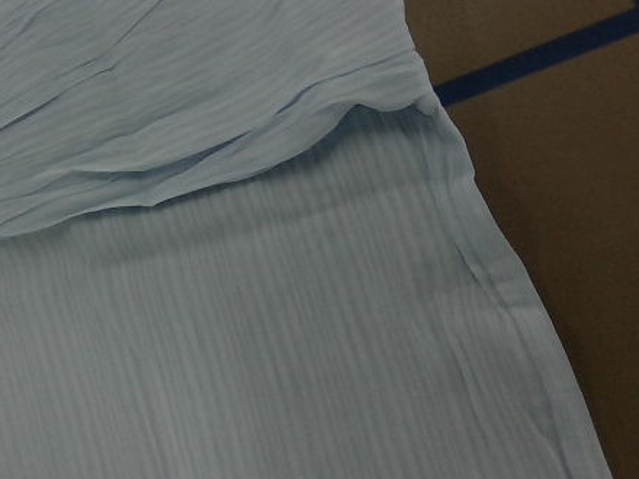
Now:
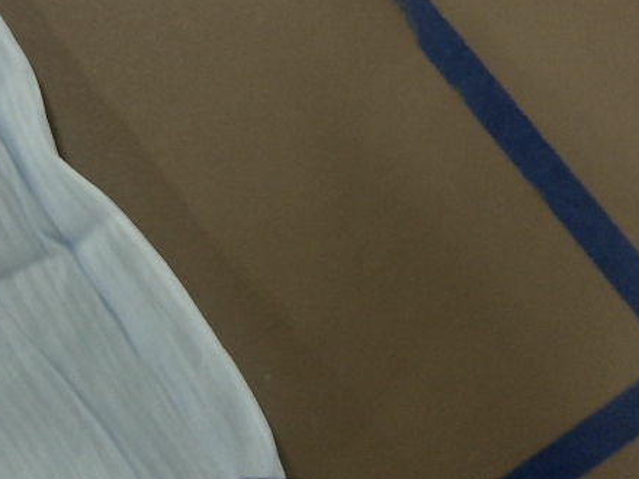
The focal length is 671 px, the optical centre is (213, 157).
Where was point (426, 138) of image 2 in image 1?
out of view
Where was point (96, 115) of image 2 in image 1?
out of view
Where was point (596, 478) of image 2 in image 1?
out of view
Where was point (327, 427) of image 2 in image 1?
out of view
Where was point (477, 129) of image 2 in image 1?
out of view
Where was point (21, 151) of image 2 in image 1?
out of view
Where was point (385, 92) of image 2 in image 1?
out of view
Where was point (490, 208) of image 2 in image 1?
out of view
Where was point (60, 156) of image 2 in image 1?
out of view
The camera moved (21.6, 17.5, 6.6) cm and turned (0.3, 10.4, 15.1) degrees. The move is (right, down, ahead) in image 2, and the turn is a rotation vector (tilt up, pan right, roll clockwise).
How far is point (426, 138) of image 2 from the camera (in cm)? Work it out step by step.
Same point in image 1: out of view, so can't triangulate
Depth by eye ≈ 17.2 cm
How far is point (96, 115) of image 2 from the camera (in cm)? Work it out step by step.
Same point in image 1: out of view, so can't triangulate
Depth by eye ≈ 18.5 cm
